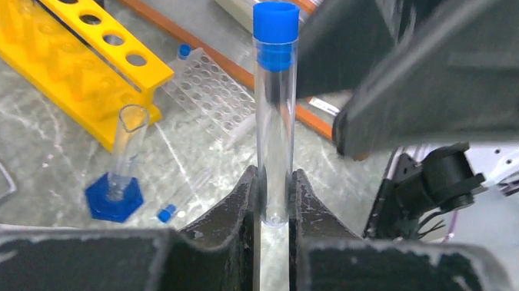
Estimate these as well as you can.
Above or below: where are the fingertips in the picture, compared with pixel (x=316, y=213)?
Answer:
above
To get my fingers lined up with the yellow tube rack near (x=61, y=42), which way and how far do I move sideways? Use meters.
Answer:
0.276 to the left
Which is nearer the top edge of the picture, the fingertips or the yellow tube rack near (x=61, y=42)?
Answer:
the yellow tube rack near (x=61, y=42)
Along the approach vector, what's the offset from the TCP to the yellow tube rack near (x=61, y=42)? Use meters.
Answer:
0.253
